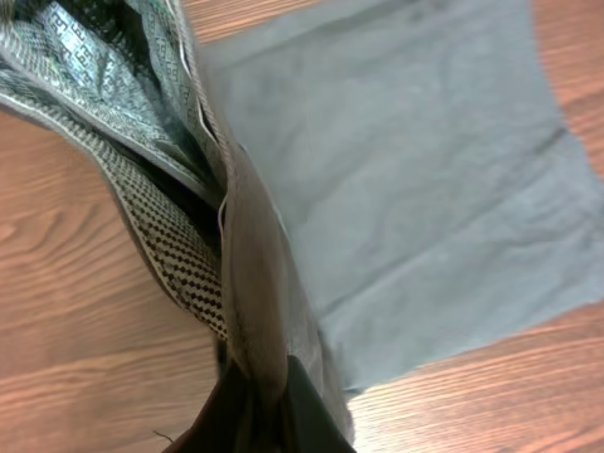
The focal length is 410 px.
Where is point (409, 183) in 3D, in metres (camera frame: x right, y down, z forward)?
(0.087, -0.035, 0.342)

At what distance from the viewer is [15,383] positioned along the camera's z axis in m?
0.313

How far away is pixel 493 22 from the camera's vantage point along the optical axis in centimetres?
34.2

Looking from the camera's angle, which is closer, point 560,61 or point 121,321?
point 121,321

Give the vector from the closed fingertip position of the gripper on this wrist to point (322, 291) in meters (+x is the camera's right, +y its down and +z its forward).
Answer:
(0.025, 0.019, 0.243)

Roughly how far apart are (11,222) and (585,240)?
0.471 metres

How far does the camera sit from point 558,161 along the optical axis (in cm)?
35.4

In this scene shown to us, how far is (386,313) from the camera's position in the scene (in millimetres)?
345

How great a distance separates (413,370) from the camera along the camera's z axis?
34.9 centimetres

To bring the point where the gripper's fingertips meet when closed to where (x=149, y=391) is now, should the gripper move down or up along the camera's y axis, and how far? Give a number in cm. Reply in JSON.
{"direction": "down", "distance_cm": 10.3}

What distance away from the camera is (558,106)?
352 mm

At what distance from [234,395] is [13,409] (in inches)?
13.95

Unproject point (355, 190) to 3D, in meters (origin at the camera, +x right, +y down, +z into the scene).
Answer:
(0.043, -0.029, 0.337)

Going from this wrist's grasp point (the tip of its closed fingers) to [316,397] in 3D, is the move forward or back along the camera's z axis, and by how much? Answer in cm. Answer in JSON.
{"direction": "back", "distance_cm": 2.3}

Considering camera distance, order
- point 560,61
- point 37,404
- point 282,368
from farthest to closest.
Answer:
1. point 560,61
2. point 37,404
3. point 282,368

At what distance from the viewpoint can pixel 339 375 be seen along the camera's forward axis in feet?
1.113

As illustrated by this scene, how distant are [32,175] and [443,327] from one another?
0.357m

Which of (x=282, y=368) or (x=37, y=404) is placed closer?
(x=282, y=368)

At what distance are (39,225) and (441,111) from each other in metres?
0.337

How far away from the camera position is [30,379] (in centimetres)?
31.5

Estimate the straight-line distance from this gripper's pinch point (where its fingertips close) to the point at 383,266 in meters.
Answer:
0.259

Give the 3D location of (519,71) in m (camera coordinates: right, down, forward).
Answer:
(0.176, -0.127, 0.347)

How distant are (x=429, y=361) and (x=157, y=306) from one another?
230 mm

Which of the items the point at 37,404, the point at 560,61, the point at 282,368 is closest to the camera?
the point at 282,368

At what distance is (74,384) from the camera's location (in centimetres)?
31.9

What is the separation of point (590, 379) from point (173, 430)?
1.173ft

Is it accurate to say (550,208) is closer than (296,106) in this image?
No
